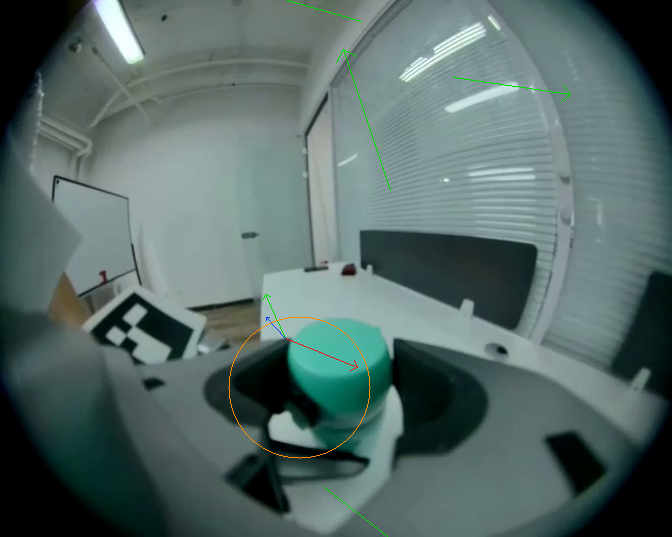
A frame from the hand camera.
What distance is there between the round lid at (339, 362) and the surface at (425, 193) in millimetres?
656 mm
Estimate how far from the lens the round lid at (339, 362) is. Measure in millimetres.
71 mm
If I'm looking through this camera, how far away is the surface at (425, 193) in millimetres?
534 mm
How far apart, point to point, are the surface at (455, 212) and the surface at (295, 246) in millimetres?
1957 mm
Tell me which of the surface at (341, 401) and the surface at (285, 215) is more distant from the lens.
The surface at (285, 215)
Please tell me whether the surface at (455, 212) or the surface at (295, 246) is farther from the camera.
The surface at (295, 246)
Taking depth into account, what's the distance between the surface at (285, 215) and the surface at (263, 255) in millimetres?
612 mm
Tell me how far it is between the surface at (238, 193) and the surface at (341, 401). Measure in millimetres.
2325 mm
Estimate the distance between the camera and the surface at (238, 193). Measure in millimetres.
1736 mm
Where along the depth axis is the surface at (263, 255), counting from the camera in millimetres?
2003 mm
